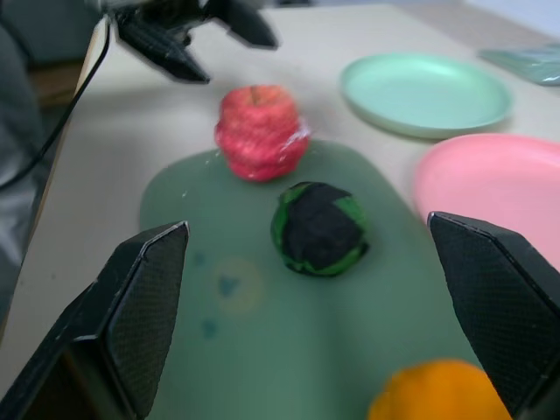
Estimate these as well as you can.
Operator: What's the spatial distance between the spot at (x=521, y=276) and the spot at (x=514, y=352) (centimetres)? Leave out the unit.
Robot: 1.5
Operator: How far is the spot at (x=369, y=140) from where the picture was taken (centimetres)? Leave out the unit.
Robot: 36.2
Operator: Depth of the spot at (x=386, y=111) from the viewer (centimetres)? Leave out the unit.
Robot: 40.1
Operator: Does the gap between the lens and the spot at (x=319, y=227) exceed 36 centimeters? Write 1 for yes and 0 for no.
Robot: 0
